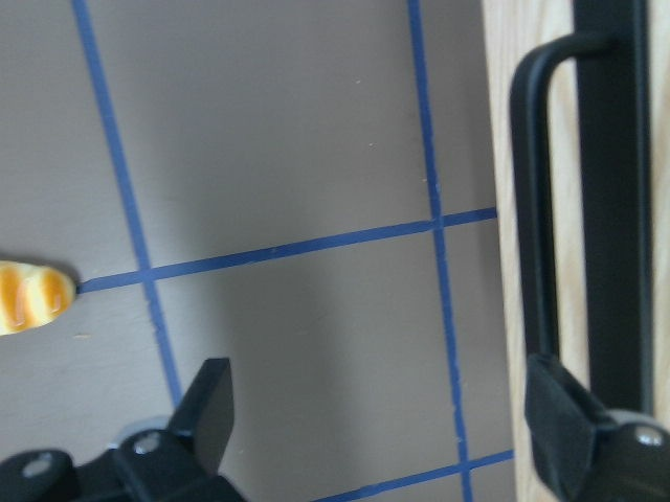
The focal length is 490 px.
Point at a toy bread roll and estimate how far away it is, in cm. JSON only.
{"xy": [31, 295], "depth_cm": 34.5}
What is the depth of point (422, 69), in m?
0.391
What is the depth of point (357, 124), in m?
0.390
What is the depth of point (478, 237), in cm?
42.7
